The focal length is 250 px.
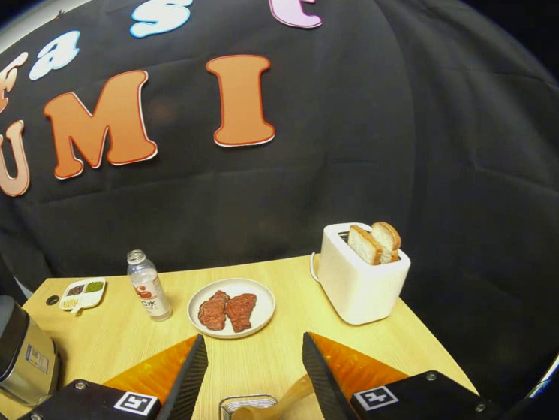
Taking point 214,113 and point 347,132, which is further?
point 347,132

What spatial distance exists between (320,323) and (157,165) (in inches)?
22.91

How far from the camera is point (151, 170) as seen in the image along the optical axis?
56.6cm

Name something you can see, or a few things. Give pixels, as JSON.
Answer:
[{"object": "chopstick holder", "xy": [251, 403]}]

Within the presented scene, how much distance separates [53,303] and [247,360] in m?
0.65

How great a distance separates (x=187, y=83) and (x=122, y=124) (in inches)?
8.30

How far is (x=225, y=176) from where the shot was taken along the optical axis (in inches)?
24.37

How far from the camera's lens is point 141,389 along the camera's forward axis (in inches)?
2.38

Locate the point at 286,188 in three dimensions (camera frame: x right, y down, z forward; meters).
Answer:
(0.020, -0.069, 0.667)

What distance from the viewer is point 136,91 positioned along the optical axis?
0.48 metres

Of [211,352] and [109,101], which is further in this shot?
[109,101]

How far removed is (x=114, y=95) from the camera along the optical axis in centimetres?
46.2

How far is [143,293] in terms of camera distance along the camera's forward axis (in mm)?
406

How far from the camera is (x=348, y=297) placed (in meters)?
0.41

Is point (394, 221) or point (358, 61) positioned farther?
point (394, 221)

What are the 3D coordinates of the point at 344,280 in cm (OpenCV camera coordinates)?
(12.6, 14.7, 42.5)

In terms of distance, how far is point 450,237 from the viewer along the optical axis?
60.2 cm

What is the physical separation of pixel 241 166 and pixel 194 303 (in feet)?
1.33
